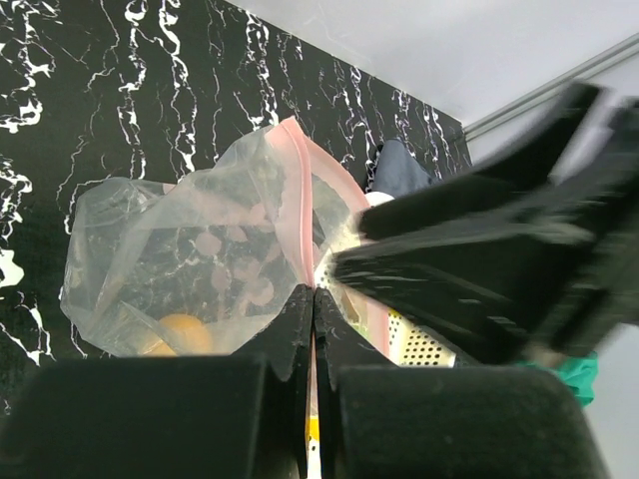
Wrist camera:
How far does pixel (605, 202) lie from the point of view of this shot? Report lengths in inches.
Maybe 4.4 inches.

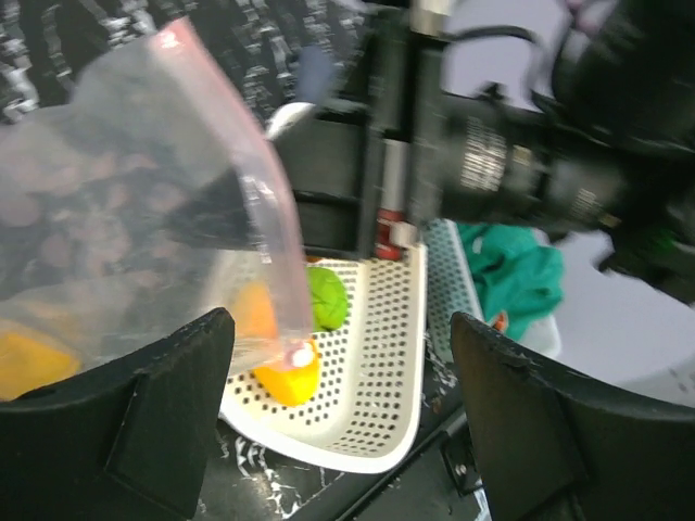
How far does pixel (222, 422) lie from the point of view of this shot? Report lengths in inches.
Maybe 14.5 inches.

